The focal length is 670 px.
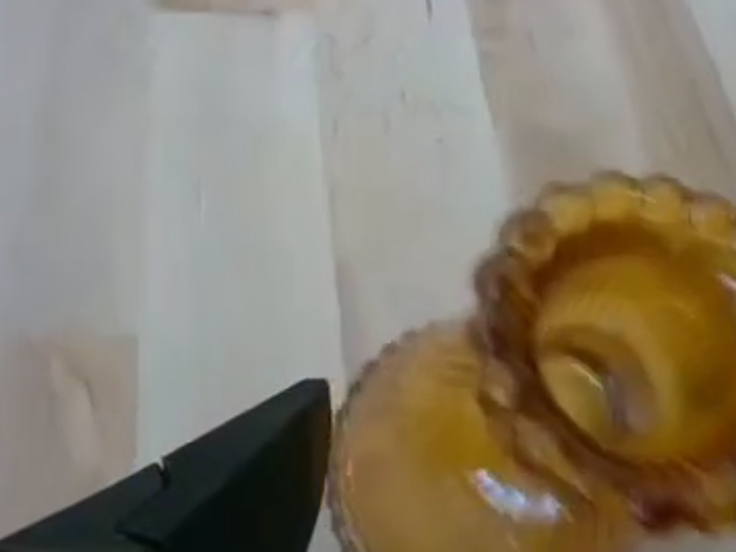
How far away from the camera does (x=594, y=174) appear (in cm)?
19.2

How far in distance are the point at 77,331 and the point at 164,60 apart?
0.082 metres

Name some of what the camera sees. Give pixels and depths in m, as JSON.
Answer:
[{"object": "amber ribbed candle stick holder", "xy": [625, 389], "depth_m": 0.070}]

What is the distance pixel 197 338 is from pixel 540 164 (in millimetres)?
106

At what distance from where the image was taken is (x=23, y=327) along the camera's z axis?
164mm

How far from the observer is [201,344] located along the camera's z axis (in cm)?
16.5

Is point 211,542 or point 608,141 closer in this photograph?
point 211,542

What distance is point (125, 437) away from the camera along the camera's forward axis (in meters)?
0.155

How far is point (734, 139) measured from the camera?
201mm

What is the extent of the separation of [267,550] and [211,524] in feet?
0.053

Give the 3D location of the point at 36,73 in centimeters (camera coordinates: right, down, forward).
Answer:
(-8.8, -5.5, 19.5)

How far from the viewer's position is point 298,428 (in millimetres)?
91

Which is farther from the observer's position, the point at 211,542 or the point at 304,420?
the point at 304,420

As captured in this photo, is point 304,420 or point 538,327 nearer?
point 538,327

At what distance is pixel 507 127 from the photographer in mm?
198

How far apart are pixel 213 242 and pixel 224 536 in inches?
4.43

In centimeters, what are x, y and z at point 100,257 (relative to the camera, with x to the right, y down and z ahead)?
(-6.4, -0.4, 17.3)

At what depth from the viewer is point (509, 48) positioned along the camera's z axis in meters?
0.211
